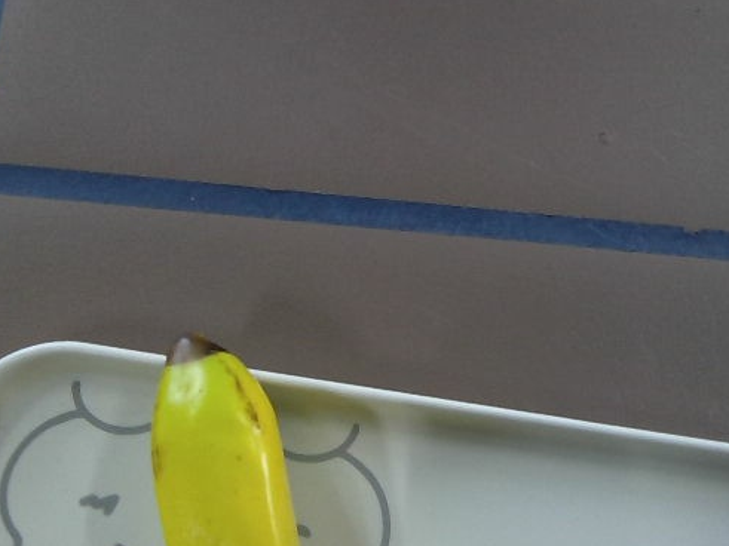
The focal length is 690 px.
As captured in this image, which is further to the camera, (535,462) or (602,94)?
(602,94)

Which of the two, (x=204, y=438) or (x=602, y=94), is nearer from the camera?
(x=204, y=438)

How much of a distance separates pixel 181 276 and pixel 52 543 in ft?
0.279

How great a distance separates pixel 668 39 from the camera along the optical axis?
23.3cm

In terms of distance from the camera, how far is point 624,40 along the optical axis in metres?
0.233

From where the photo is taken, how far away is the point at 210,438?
17.1cm

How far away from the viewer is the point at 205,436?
6.74 inches

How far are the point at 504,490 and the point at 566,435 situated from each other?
0.025 meters

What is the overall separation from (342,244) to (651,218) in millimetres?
101

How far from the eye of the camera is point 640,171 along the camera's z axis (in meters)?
0.225

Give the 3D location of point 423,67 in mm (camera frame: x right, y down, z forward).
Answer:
(20, -68, 230)

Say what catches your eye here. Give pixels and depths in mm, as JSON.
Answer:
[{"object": "bear drawing", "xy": [64, 514], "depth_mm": 202}]

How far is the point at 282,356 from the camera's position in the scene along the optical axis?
8.37 inches

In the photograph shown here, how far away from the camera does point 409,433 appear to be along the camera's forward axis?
20.7cm

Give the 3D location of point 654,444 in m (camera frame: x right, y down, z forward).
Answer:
(0.087, 0.051, 0.203)

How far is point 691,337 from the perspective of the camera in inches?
8.49

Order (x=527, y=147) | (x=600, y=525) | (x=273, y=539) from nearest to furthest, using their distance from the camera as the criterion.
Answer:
(x=273, y=539) → (x=600, y=525) → (x=527, y=147)

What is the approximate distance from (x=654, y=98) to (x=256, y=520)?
182 millimetres
